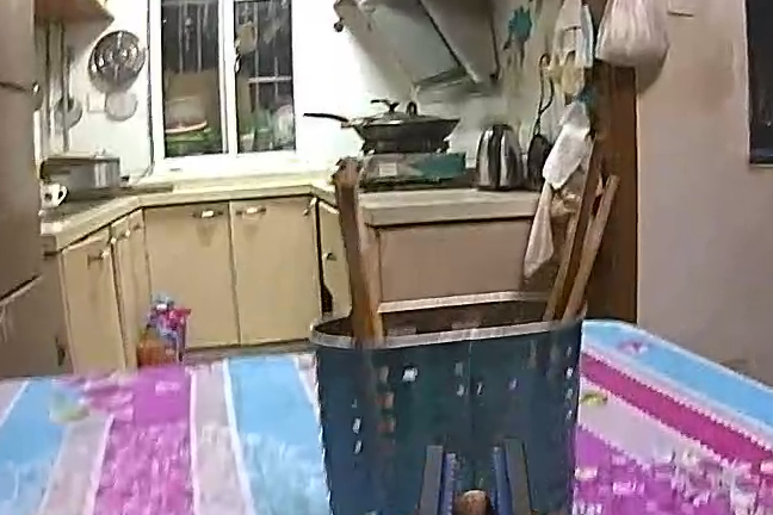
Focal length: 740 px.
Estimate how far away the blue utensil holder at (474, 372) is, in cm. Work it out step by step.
Real size ≈ 13.7 cm
Edge pixels: (323, 435), (577, 408)
Apparent size = √((577 - 323)² + (435 - 408)²) = 255 px
Distance = focal length · real size / apparent size = 740 · 13.7 / 255 = 39.8 cm
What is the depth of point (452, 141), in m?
2.648
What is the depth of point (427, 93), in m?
3.003
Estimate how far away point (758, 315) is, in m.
1.899
